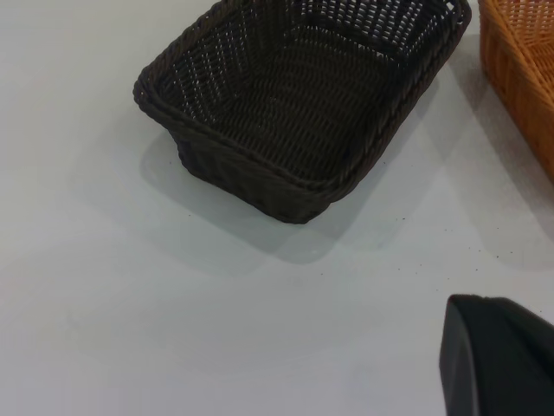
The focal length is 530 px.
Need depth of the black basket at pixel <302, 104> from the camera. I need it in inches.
22.1 in

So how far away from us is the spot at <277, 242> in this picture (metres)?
0.482 m

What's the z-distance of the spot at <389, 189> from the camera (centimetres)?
52.2 cm

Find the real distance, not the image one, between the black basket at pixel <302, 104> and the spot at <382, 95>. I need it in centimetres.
8.8 cm

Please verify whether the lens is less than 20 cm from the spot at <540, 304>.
no

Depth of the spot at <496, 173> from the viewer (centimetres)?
53.9 cm

